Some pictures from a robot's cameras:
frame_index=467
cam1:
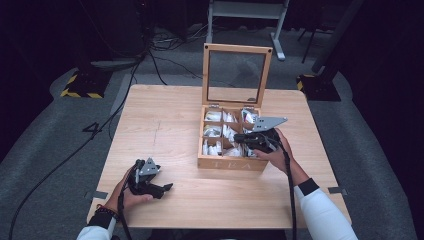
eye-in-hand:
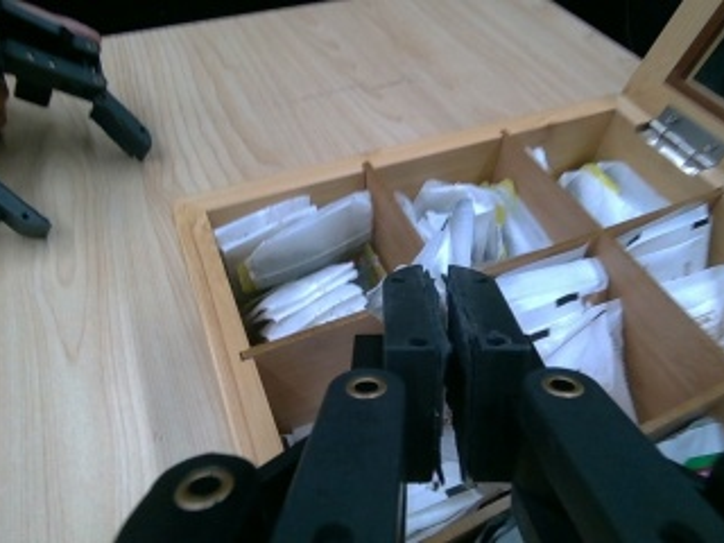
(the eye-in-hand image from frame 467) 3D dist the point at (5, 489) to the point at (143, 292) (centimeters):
9.9
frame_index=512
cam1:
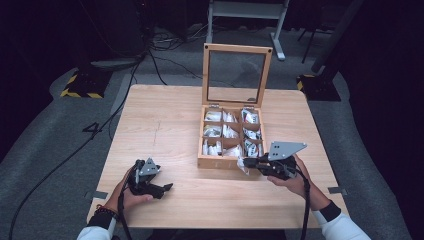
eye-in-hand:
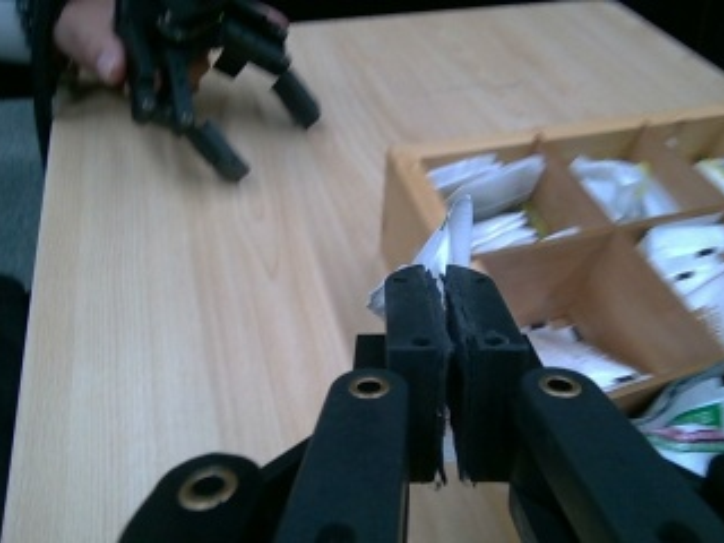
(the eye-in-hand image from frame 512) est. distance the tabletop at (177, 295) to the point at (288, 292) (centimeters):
6.0
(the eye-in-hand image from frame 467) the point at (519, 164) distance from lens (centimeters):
22.3
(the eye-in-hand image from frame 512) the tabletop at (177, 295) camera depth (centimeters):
27.6
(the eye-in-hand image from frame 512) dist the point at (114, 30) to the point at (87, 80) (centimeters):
13.0
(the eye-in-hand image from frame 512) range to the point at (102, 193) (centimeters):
32.8
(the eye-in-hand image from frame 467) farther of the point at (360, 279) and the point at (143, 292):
point at (143, 292)
